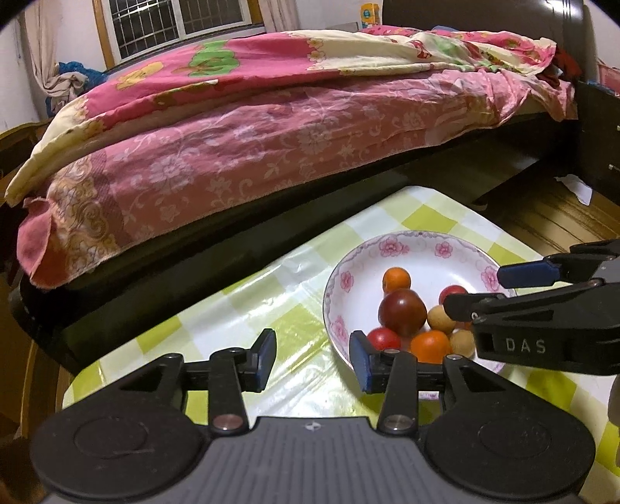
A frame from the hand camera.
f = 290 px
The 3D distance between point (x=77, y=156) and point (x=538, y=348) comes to 40.5cm.
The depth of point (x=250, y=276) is 30.8cm.
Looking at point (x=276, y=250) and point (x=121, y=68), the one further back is point (x=121, y=68).
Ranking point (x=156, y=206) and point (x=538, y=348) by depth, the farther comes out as point (x=156, y=206).
